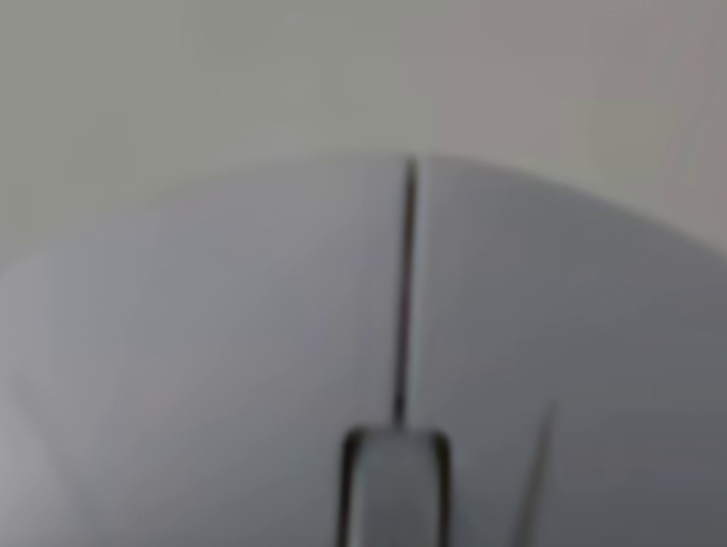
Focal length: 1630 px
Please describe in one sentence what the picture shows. The picture is a blurry close-up of what appears to be a grey computer mouse, with a dark seam leading to its scroll wheel, against a plain pale background.
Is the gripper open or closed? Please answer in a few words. Unclear; no gripper is identifiable.
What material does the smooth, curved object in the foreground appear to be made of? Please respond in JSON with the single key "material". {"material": "plastic"}
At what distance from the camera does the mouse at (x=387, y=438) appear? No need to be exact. 0.10 m
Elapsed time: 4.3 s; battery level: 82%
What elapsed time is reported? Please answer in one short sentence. The reported elapsed time is 4.3 s.
